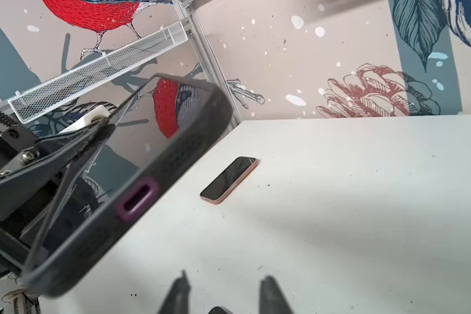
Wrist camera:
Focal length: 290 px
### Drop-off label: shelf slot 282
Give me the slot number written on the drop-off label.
Slot 282

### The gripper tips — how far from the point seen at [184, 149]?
around 49 mm

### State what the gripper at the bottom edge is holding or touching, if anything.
The gripper doesn't appear to be holding anything; its tips are apart.

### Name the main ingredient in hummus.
Chickpeas

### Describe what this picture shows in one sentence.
A phone with a pinkish edge lies on a white tabletop, with a larger dark phone-like device close up on the left, gripper tips at the bottom, and a wall patterned with birds and flowers behind.

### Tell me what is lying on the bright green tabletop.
The tabletop is white, not green, and a phone with a pinkish edge is lying on it.

